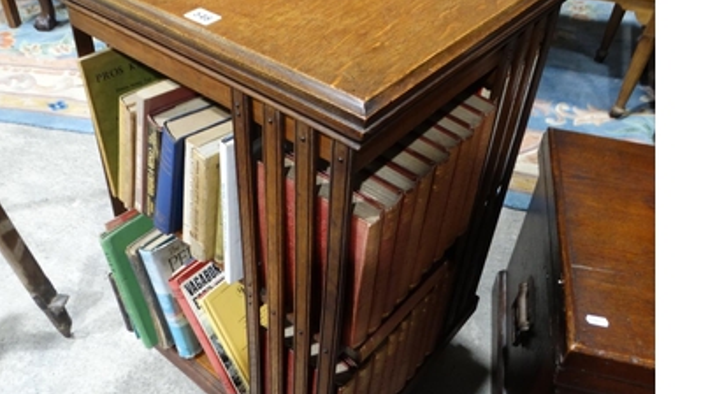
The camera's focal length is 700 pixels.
[INFO] line length the white book near (x=202, y=189) to the dark blue book near (x=176, y=164): 5.3 cm.
[INFO] the white book near (x=202, y=189) actual length: 17.4 cm.
[INFO] depth of the dark blue book near (x=176, y=164): 93.9 cm.
[INFO] camera range to the green book near (x=106, y=101): 102.1 cm.
